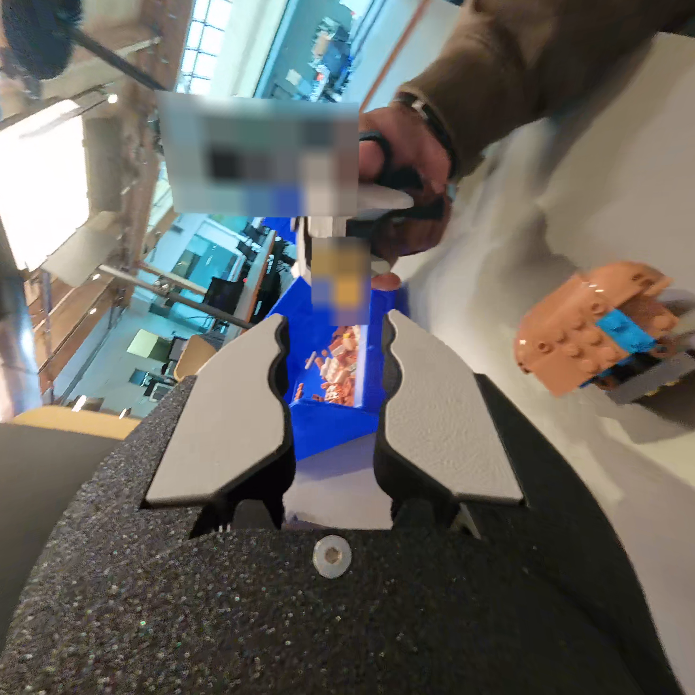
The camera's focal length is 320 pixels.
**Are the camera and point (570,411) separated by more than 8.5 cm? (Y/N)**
Y

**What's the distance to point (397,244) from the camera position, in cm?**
23.2 cm

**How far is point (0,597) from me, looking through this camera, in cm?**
36.4 cm

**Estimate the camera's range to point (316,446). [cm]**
36.9 cm

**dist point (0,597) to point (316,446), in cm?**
40.7 cm

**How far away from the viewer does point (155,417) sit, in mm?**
78 mm

